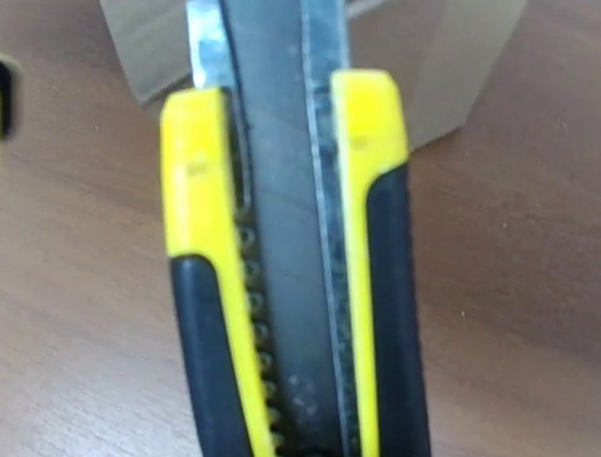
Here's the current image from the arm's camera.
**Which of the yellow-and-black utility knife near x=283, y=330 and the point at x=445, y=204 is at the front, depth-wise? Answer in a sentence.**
The nearer one is the yellow-and-black utility knife near x=283, y=330.

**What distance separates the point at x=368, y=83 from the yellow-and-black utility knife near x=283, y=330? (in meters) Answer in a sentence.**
My estimate is 0.032 m.

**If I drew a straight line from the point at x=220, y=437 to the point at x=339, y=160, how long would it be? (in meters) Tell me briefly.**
Straight line: 0.036 m.

